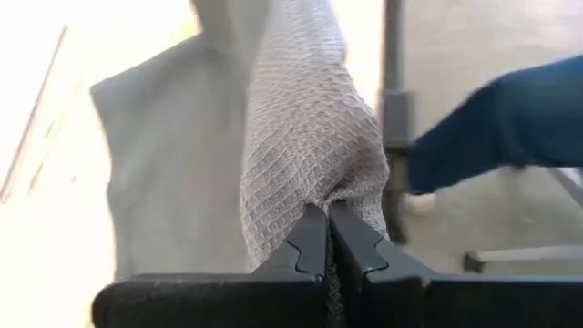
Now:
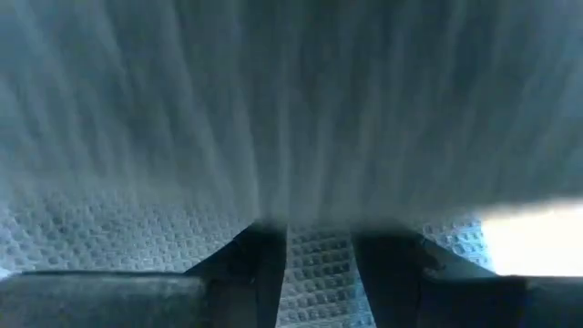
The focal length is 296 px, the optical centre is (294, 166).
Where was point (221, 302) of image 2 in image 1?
on the gripper
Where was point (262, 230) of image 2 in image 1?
on the gripper
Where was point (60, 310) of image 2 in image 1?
on the gripper
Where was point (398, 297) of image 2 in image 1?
on the gripper
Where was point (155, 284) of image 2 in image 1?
on the gripper
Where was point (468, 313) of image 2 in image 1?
on the gripper
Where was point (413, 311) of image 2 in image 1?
on the gripper
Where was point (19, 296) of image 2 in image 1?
on the gripper
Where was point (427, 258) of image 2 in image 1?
on the gripper
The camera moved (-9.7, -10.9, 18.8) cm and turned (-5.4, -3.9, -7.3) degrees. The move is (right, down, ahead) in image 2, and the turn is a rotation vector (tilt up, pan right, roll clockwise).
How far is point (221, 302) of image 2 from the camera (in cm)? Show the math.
Match in image 1: it moves with the camera, so can't triangulate
Estimated depth ≈ 3.7 cm
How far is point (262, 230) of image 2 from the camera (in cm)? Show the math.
Match in image 1: it moves with the camera, so can't triangulate
Estimated depth ≈ 8.0 cm
